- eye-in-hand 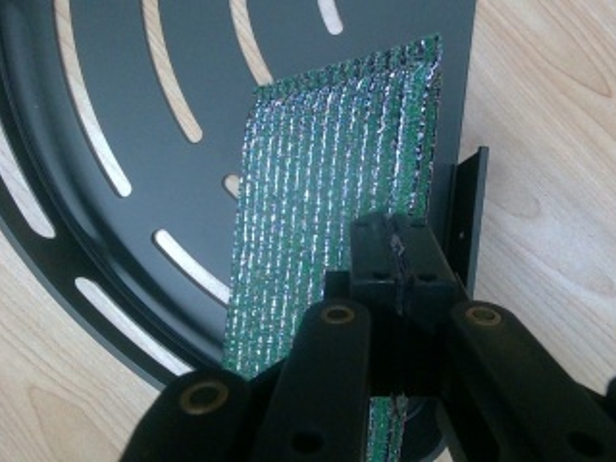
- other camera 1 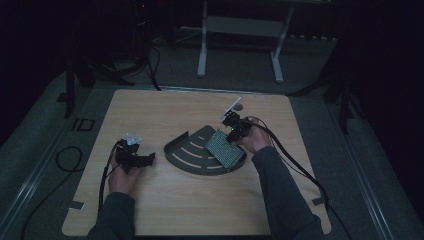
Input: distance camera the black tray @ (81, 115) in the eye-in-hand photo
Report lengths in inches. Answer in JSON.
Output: {"result_in": 7.8}
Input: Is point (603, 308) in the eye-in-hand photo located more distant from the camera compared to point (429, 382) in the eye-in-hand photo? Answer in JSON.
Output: {"result": true}
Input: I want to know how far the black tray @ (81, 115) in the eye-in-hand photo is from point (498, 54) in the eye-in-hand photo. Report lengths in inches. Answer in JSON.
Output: {"result_in": 7.5}
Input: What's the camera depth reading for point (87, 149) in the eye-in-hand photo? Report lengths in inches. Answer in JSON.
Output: {"result_in": 7.8}
